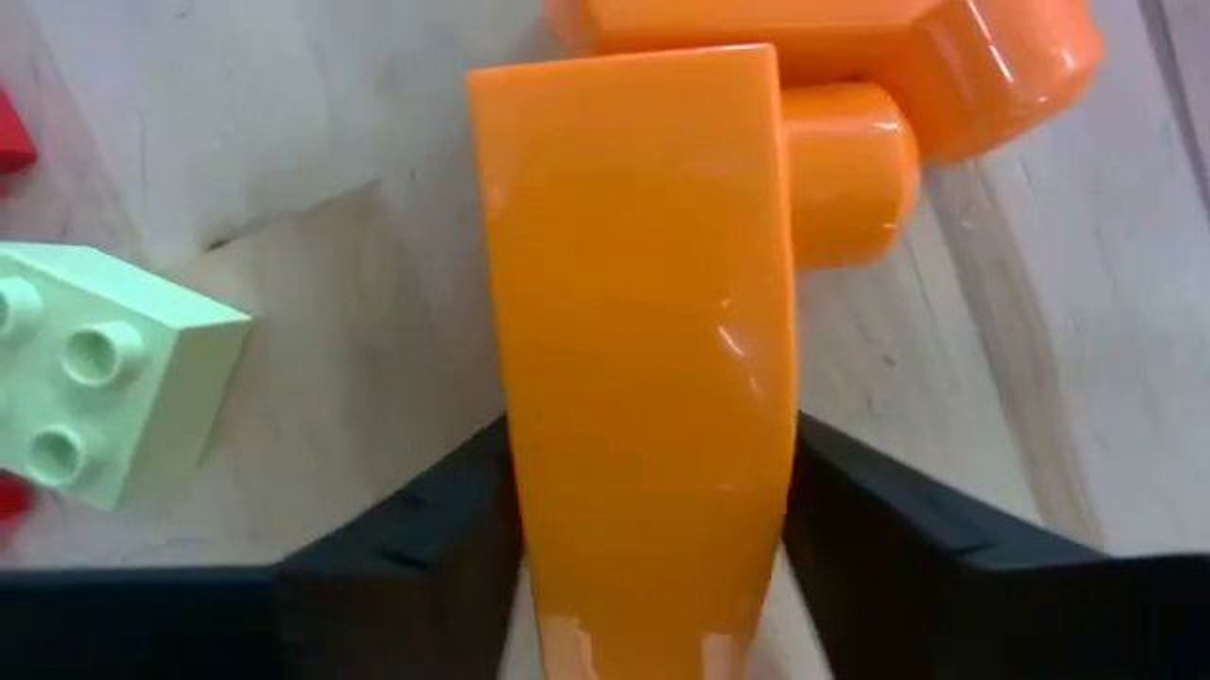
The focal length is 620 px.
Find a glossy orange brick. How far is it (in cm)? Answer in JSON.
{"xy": [643, 340], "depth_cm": 7.8}
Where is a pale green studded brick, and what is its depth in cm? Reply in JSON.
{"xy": [104, 369], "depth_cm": 9.0}
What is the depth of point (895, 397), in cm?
10.8
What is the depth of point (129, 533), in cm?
11.2
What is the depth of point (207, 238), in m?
0.107
